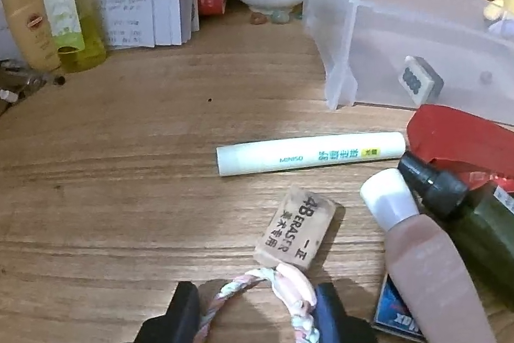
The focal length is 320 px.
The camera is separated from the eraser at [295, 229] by 135 mm.
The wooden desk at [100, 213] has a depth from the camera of 154 mm.
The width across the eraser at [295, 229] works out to 23 mm.
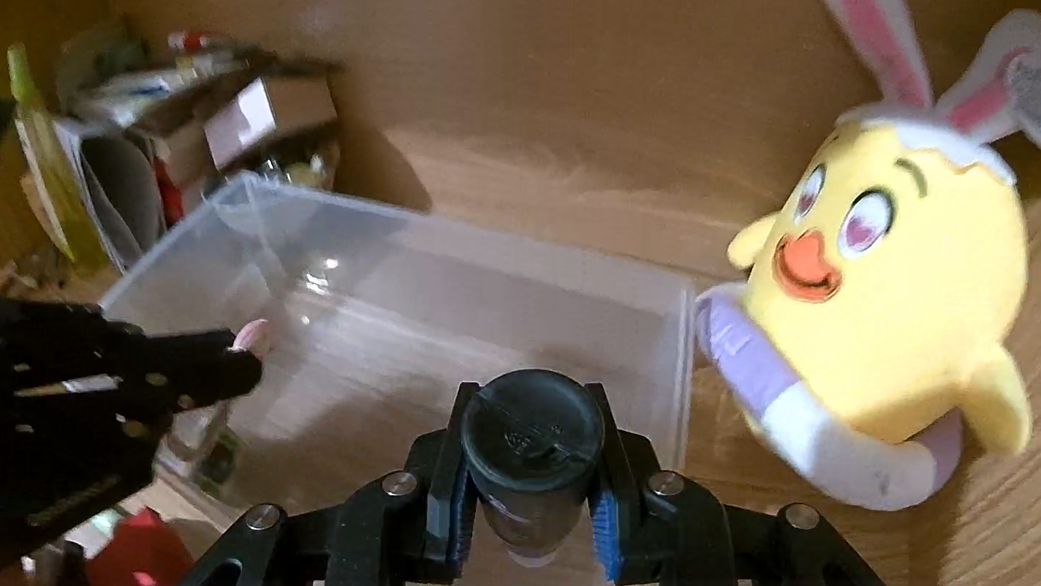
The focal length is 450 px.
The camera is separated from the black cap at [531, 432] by 85 mm.
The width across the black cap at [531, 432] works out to 28 mm.
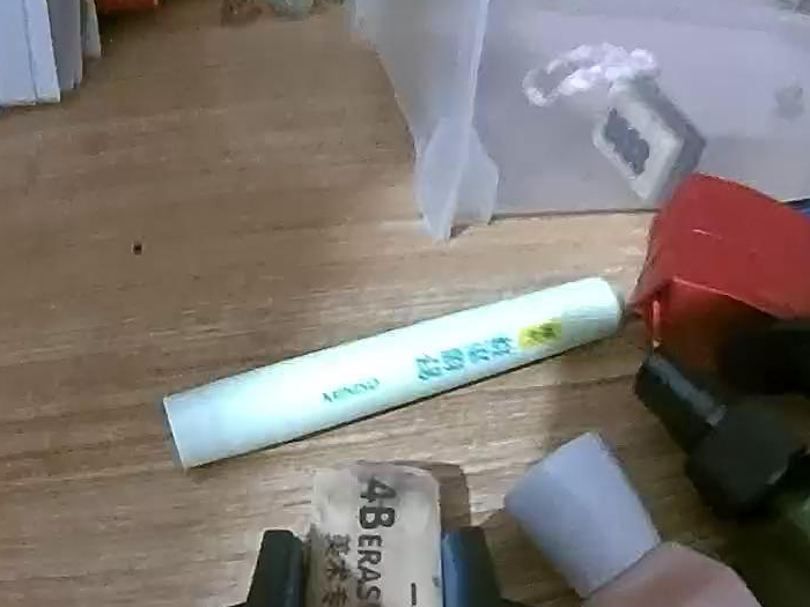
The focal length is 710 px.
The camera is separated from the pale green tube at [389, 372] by 147 mm.
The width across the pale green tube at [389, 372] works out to 16 mm.
